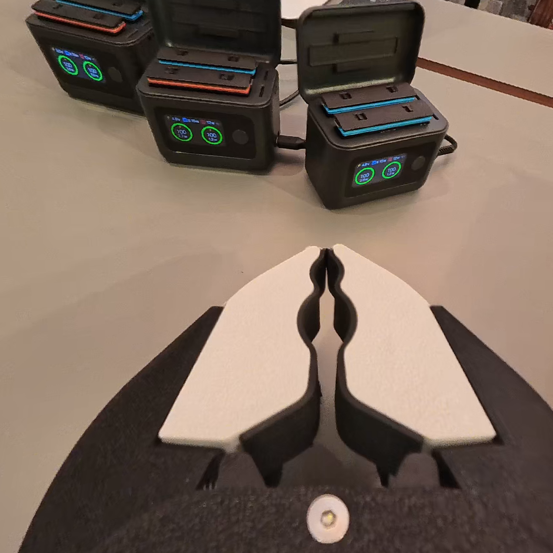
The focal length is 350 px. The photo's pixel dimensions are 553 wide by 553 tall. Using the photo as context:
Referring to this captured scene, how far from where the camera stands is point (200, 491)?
0.055 m

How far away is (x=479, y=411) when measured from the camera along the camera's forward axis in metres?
0.063

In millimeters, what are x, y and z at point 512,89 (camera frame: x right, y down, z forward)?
(222, -174, 294)

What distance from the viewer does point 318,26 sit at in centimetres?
18.2

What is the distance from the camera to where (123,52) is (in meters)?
0.236

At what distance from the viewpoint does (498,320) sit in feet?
0.571

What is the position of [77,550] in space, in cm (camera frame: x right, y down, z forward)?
(-2.7, 3.9, 5.5)

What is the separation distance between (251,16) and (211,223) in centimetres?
12.5

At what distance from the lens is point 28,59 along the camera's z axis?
316mm

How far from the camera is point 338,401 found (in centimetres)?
7.4

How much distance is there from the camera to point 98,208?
227 mm

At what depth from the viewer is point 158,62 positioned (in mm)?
219

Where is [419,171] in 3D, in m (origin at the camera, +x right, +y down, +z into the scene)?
(0.091, -0.065, 0.206)
